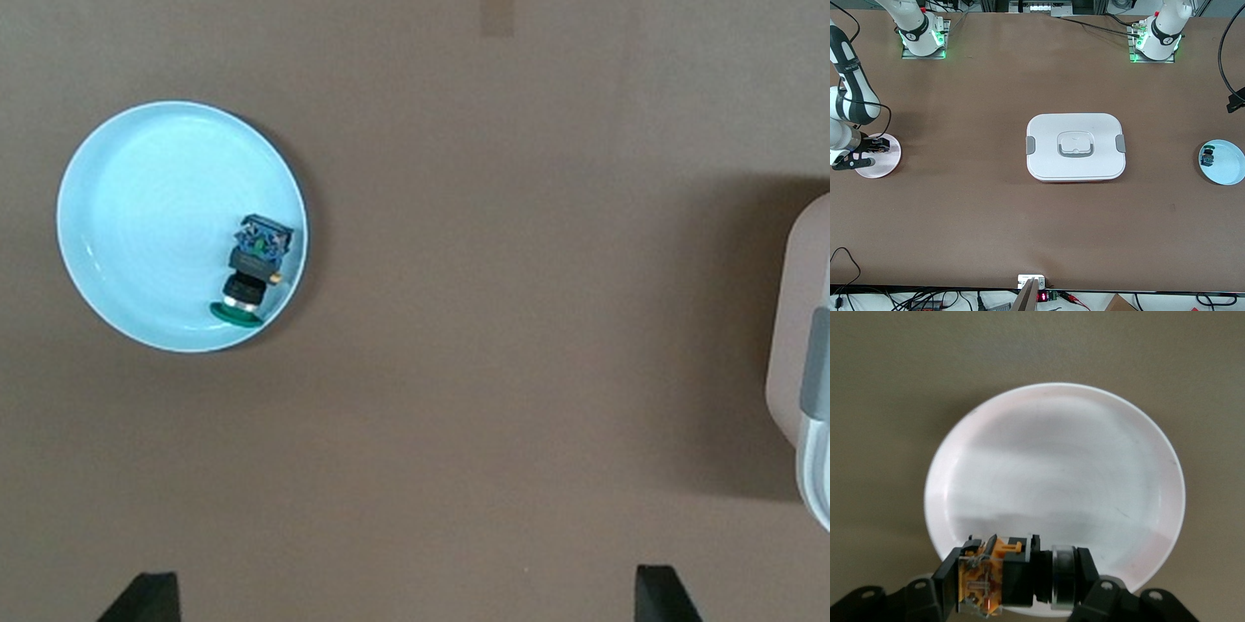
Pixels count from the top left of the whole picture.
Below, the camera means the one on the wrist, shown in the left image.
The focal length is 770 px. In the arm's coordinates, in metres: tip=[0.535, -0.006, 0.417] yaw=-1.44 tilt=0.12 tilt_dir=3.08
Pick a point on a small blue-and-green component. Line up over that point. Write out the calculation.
Small blue-and-green component: at (257, 267)
Where the gripper would land: (460, 254)
Error right in the picture ≈ -0.146 m
Error up in the picture ≈ -0.001 m
Picture right, in the arm's axes = (cos(yaw), sin(yaw)) = (cos(-1.44), sin(-1.44)) = (0.130, -0.991)
Picture up, in the arm's axes = (-sin(yaw), cos(yaw)) = (0.991, 0.130)
Move = error right × picture right + error up × picture up = -0.146 × (0.130, -0.991) + (-0.001) × (0.991, 0.130) = (-0.020, 0.145) m
Goal = tip + move = (0.535, -0.006) + (-0.020, 0.145) = (0.515, 0.139) m
Distance to move = √((-0.020)² + 0.145²) = 0.146 m
Lined up before the move (within 0.02 m)? 0.146 ≥ 0.02, so no
